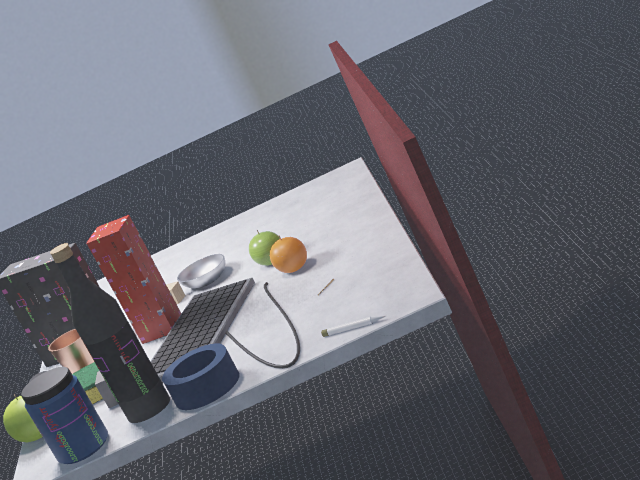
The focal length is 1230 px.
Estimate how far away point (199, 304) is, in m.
2.243
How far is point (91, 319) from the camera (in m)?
1.871
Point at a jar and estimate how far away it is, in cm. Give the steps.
Pixel: (64, 415)
Endpoints: (41, 375), (88, 456)
Size in pixels = √((88 − 41)² + (456 − 375)²) = 94 px
Real size ≈ 14.6 cm
Depth = focal length × real size ÷ size in pixels = 1230 × 14.6 ÷ 94 = 191.0 cm
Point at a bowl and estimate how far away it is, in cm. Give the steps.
Pixel: (202, 271)
Endpoints: (180, 283), (224, 261)
Size in pixels = √((224 − 180)² + (283 − 261)²) = 49 px
Real size ≈ 9.3 cm
Depth = focal length × real size ÷ size in pixels = 1230 × 9.3 ÷ 49 = 233.4 cm
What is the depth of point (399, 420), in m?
2.969
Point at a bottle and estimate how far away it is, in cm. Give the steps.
Pixel: (112, 343)
Endpoints: (57, 247), (153, 415)
Size in pixels = √((153 − 57)² + (415 − 247)²) = 193 px
Real size ≈ 30.4 cm
Depth = focal length × real size ÷ size in pixels = 1230 × 30.4 ÷ 193 = 193.7 cm
